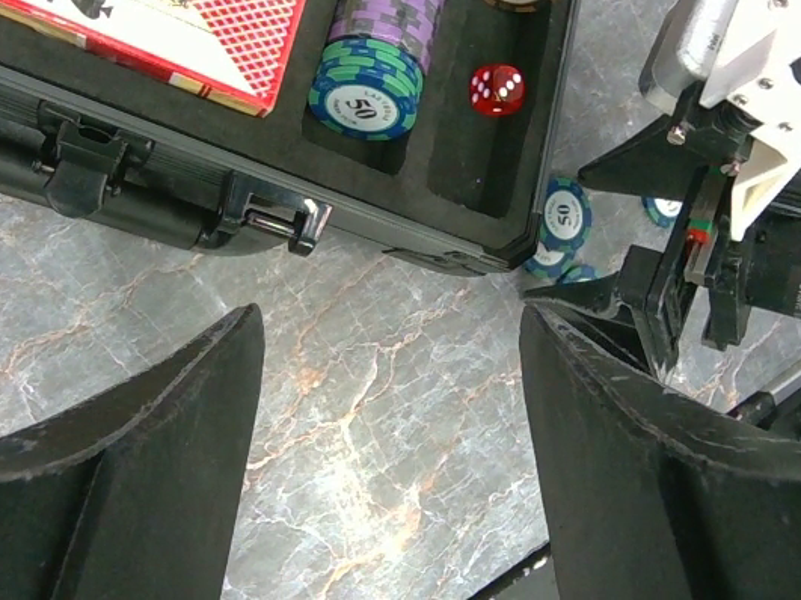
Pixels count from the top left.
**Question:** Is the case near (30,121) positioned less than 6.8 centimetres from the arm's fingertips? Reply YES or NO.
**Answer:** NO

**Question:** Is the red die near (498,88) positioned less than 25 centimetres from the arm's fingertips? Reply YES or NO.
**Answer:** YES

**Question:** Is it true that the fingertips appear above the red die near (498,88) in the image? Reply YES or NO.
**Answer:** NO

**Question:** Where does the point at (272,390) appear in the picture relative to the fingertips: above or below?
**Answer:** below

